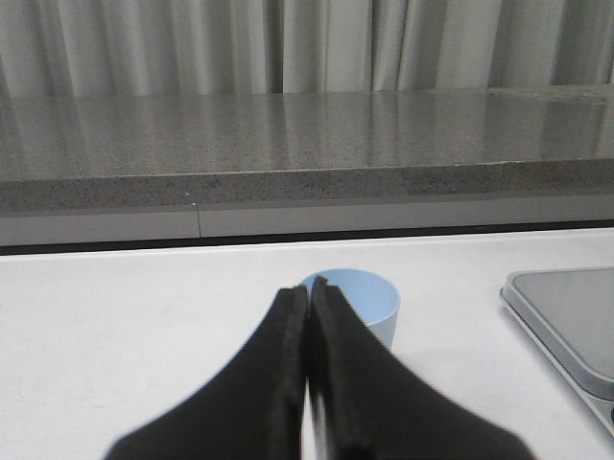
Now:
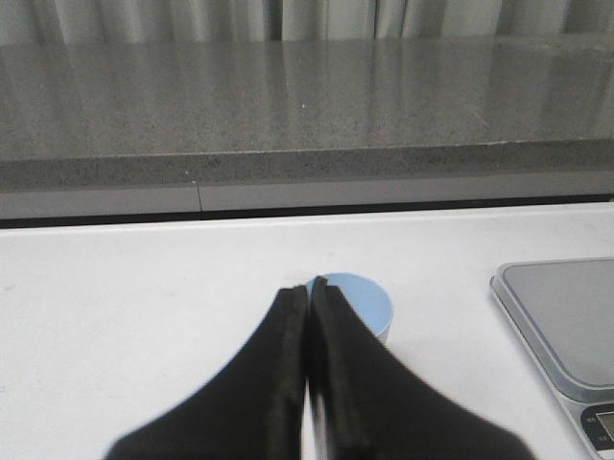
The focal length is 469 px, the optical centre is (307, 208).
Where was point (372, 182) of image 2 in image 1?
[374, 205]
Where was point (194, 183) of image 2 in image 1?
[194, 206]
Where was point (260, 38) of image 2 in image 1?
[262, 91]
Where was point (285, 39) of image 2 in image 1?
[286, 92]
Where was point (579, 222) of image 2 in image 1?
[587, 244]
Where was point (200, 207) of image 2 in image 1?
[200, 233]
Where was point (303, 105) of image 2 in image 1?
[303, 138]
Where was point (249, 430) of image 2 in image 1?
on the gripper
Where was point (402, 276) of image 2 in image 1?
[408, 292]
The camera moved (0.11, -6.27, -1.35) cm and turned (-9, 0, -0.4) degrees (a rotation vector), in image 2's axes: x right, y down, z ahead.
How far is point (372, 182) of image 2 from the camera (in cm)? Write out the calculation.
Same point in image 1: (374, 205)
Lens distortion: small
With the camera's turn undone = (374, 205) rotated by (9, 0, 0.4) degrees = (375, 131)
Parallax in y = 131 - 182 = -51 px
Pixels from centre = 131 - 208 = -77 px
Depth = (focal length * move down - pixels from centre * move ahead) / parallax = (469 * (-6.27) - (-77) * (-1.35)) / (-51) = (-2940.63 - 103.95) / (-51) = -3044.58 / (-51) = 59.7 cm
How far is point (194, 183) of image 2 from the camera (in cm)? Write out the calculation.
Same point in image 1: (194, 206)
Lens distortion: small
With the camera's turn undone = (194, 206) rotated by (9, 0, 0.4) degrees = (193, 131)
Parallax in y = 131 - 183 = -52 px
Pixels from centre = 131 - 208 = -77 px
Depth = (focal length * move down - pixels from centre * move ahead) / parallax = (469 * (-6.27) - (-77) * (-1.35)) / (-52) = (-2940.63 - 103.95) / (-52) = -3044.58 / (-52) = 58.5 cm
